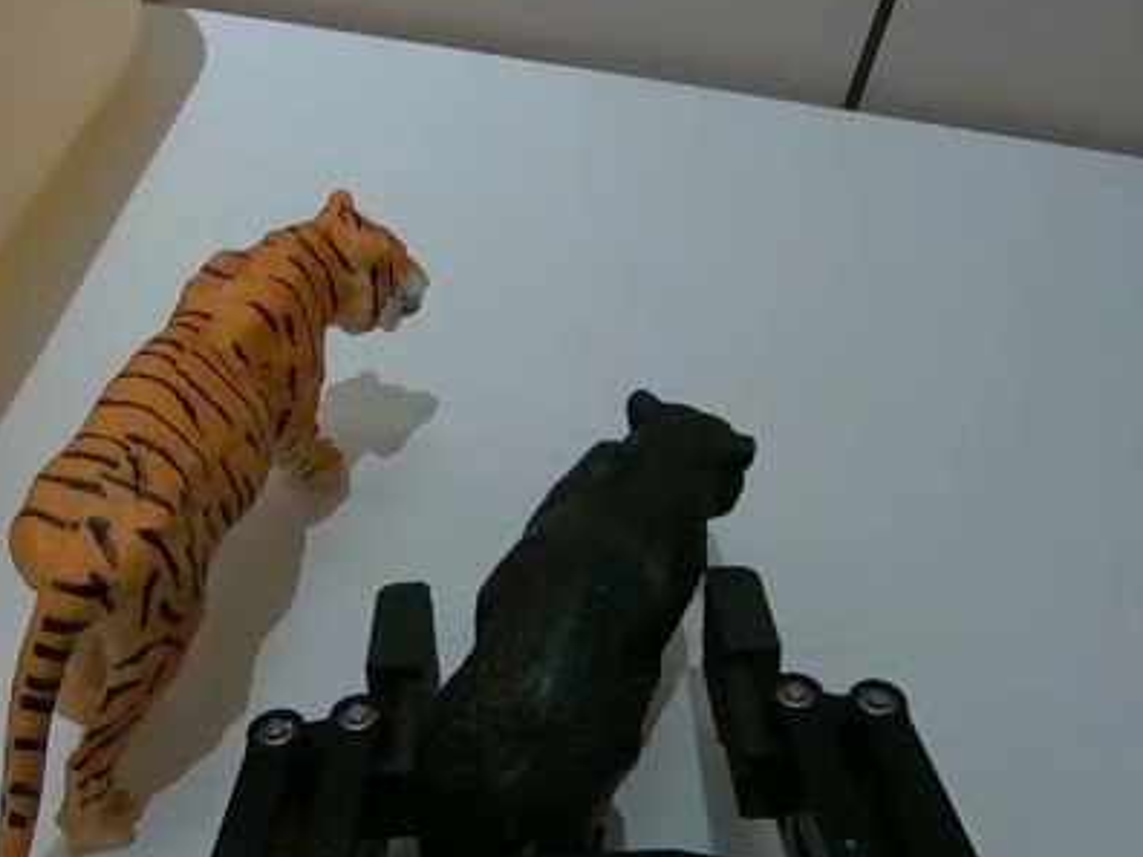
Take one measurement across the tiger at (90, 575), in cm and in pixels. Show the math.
True span ≈ 2.8 cm
Edges: (10, 529), (193, 635)
Span in the image = √((193 - 10)² + (635 - 529)²) = 211 px
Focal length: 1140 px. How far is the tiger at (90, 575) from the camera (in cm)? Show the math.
Depth = focal length · true span / span in the image = 1140 · 2.8 / 211 = 15.1 cm
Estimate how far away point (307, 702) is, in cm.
18.7
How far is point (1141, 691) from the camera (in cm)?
21.6
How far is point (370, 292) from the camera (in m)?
0.192
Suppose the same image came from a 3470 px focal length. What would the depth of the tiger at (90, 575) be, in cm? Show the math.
Depth = focal length · true span / span in the image = 3470 · 2.8 / 211 = 46.0 cm
